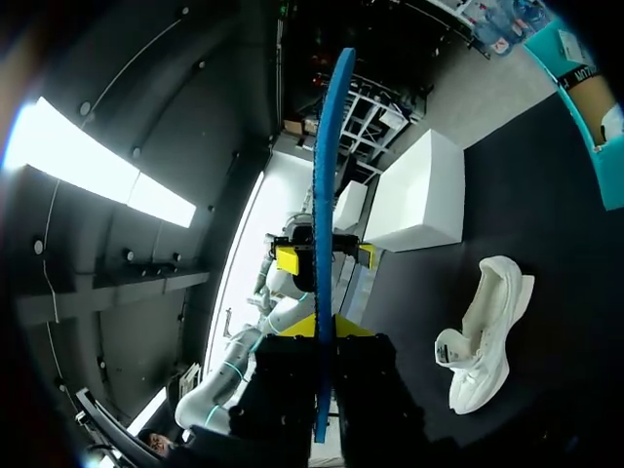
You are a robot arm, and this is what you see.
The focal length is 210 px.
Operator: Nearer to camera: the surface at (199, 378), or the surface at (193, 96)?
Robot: The surface at (193, 96)
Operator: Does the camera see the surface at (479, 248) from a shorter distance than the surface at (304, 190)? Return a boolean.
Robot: True
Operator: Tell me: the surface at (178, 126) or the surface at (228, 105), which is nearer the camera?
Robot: The surface at (178, 126)
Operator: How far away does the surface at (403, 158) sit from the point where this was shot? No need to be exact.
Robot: About 0.6 m
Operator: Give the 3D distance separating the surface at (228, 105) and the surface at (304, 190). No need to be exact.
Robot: About 2.7 m
